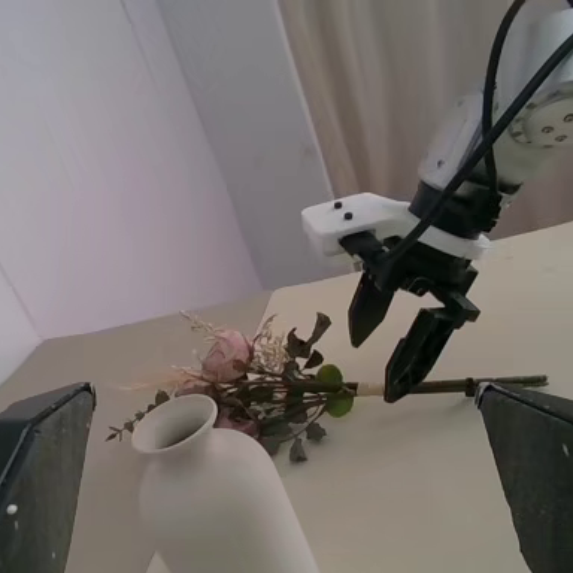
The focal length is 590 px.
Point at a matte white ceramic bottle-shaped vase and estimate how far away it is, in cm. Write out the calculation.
Pixel: (218, 514)
Opposite edges: (162, 556), (287, 496)
Apparent size = √((287 − 162)² + (556 − 496)²) = 139 px
Physical size ≈ 8.0 cm
Distance from the camera = focal length × physical size ÷ apparent size = 590 × 8.0 ÷ 139 = 34.0 cm
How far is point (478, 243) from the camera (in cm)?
38.8
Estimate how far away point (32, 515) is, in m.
0.073
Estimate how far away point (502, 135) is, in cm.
33.5
